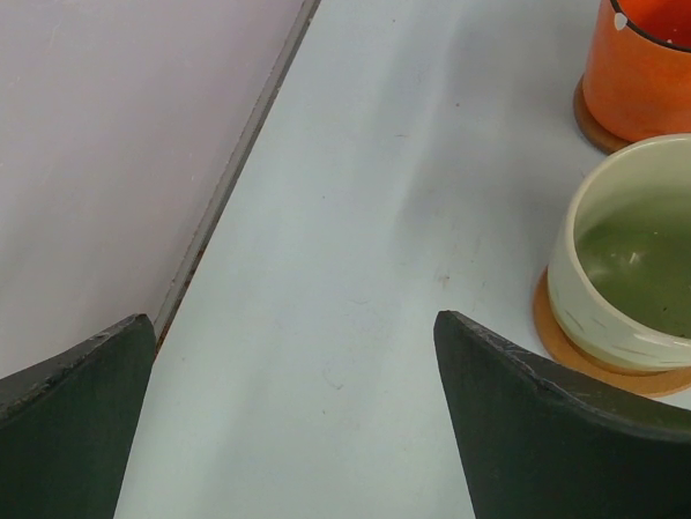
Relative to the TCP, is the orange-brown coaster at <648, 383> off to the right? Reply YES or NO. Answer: YES.
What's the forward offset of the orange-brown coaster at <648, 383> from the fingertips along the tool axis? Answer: 3.1 centimeters.
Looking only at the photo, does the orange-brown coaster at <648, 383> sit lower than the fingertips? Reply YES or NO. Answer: YES.
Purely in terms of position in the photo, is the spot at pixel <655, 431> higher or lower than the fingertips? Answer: Lower.
